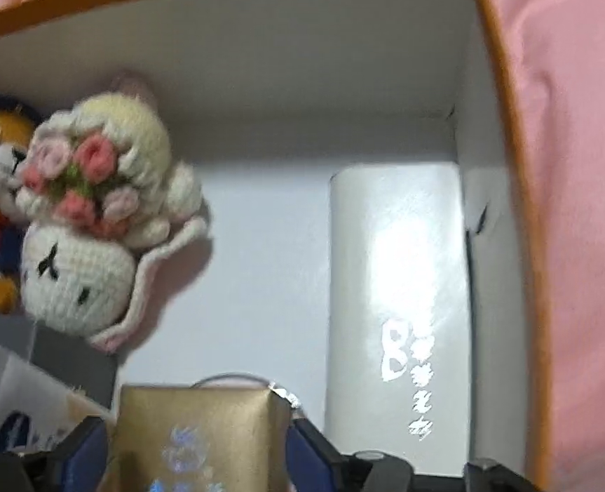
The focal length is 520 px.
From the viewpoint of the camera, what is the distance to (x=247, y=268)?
25.1cm

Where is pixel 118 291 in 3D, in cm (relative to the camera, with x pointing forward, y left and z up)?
(22.3, 8.1, -2.0)

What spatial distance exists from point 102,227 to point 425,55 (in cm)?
16.5

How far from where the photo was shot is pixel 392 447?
186mm

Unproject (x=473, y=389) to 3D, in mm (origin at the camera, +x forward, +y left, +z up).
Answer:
(194, -69, -54)

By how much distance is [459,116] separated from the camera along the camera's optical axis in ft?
0.80

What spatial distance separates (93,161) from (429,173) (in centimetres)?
14.0

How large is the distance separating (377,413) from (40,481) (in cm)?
13.4

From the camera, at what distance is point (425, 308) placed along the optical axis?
204mm

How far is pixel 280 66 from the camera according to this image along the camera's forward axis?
9.45 inches

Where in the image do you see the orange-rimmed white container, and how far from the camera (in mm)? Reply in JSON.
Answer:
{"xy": [496, 64], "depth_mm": 153}

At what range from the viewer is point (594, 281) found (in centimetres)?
18.5

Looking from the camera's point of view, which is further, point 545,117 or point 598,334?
point 545,117

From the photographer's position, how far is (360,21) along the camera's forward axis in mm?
210

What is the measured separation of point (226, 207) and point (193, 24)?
0.09 m

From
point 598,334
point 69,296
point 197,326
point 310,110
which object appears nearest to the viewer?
point 598,334

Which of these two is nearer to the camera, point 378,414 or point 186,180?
point 378,414

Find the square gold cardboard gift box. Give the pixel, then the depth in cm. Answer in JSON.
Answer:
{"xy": [203, 467], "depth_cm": 16.7}

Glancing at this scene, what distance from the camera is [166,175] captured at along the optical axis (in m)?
0.24
